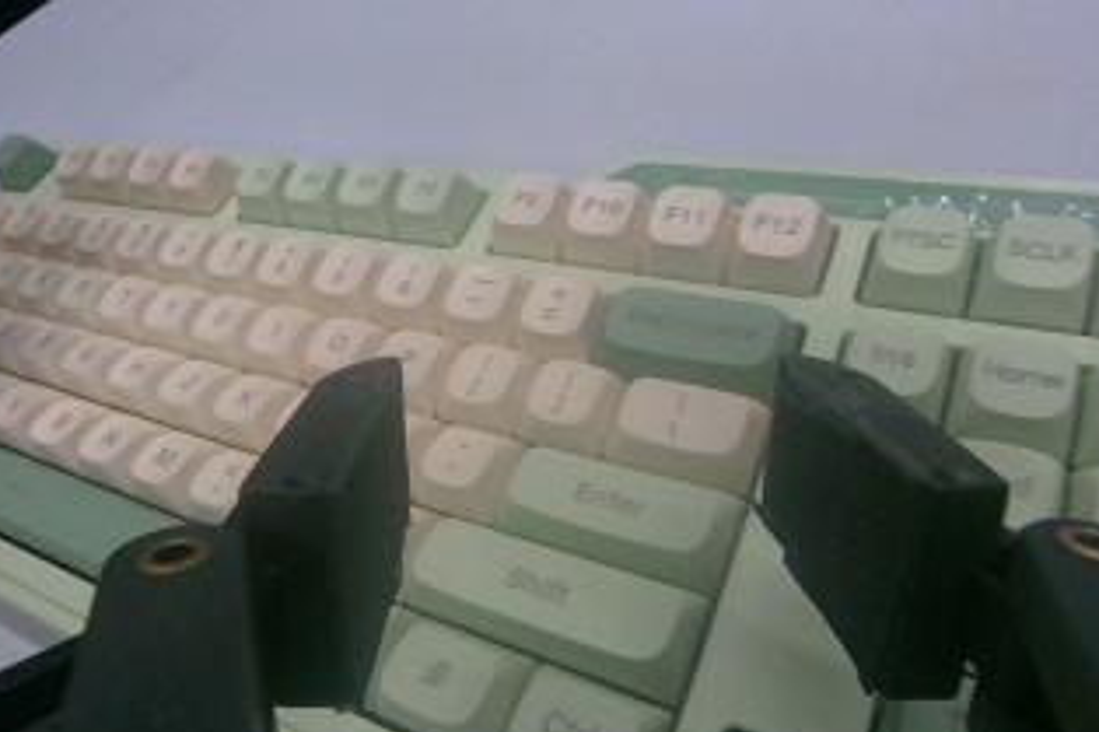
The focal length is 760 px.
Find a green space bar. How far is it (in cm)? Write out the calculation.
Location: (57, 516)
Edges: (4, 538), (35, 464)
Size in pixels = √((35 − 4)² + (538 − 464)²) = 80 px
Actual size ≈ 1.8 cm
Distance = focal length × actual size ÷ size in pixels = 760 × 1.8 ÷ 80 = 17.1 cm
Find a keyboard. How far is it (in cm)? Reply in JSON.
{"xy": [47, 397], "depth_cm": 18.9}
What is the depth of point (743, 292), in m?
0.15
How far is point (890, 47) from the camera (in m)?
0.24
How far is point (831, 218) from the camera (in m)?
0.16
